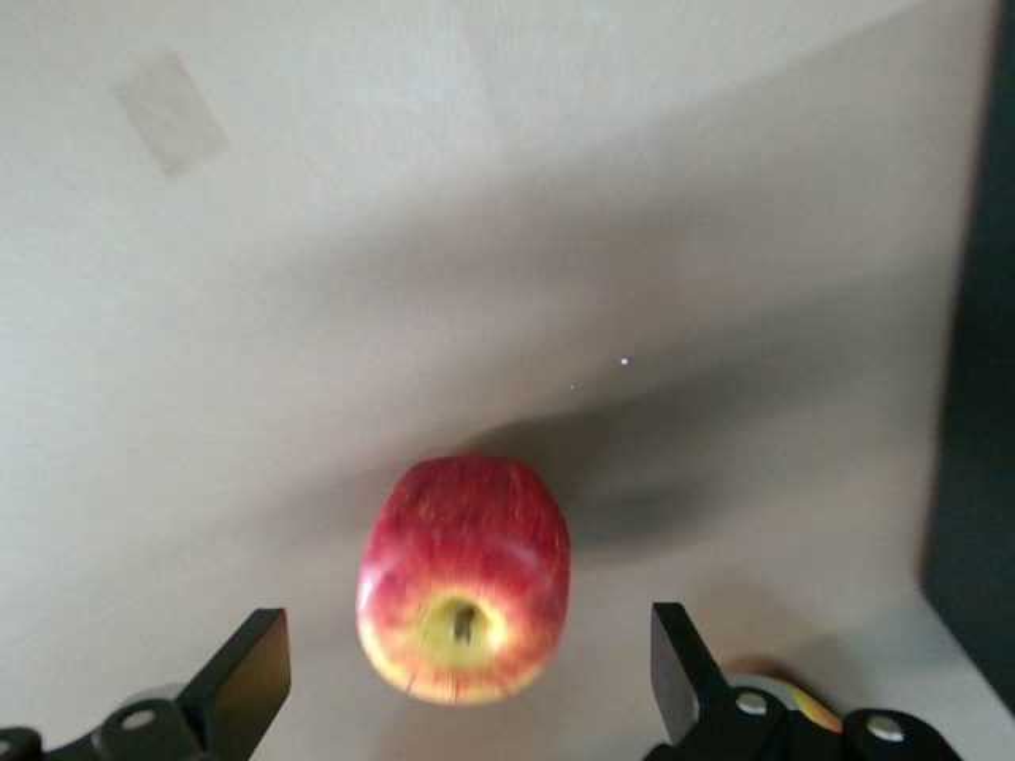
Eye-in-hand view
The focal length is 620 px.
Along the camera's viewing axis, the apple is 17 cm out.
The real width of the apple is roughly 6 cm.
